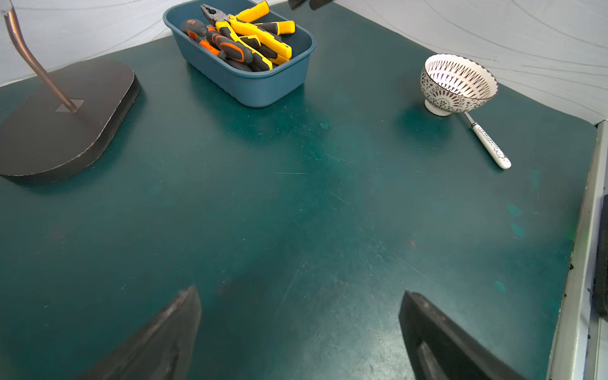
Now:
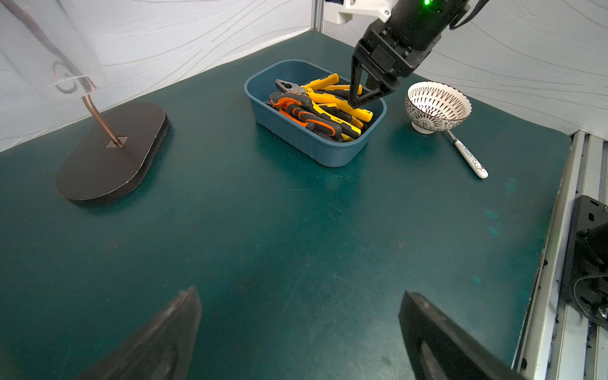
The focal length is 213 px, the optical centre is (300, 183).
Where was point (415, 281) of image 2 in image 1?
[430, 287]
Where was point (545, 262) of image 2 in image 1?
[571, 266]
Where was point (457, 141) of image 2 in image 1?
[476, 125]
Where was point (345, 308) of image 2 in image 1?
[347, 319]
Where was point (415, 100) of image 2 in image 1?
[431, 75]
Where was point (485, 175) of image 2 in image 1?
[508, 165]
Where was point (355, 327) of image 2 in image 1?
[358, 344]
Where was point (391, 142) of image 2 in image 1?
[402, 123]
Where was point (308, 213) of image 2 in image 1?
[305, 202]
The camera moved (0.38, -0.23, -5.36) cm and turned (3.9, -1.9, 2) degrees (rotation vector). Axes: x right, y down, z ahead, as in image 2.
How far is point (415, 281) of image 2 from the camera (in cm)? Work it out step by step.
Same point in image 1: (430, 287)
Lens distortion: small
With the camera's turn undone = (430, 287) rotated by (-3.9, 1.9, -2) degrees = (449, 303)
Disparity in x = 449 - 415 = 34 px
Pixels from centre = 449 - 300 = 149 px
Depth = (focal length * move right - pixels from centre * move ahead) / disparity = (213 * 0.38 - 149 * (-5.36)) / 34 = (80.94 - (-798.64)) / 34 = 879.58 / 34 = 25.9 cm
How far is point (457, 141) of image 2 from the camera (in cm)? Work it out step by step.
Same point in image 1: (476, 125)
Lens distortion: small
With the camera's turn undone = (476, 125) rotated by (-3.9, 1.9, -2) degrees = (483, 133)
Disparity in x = 483 - 457 = 26 px
Pixels from centre = 483 - 300 = 183 px
Depth = (focal length * move right - pixels from centre * move ahead) / disparity = (213 * 0.38 - 183 * (-5.36)) / 26 = (80.94 - (-980.88)) / 26 = 1061.82 / 26 = 40.8 cm
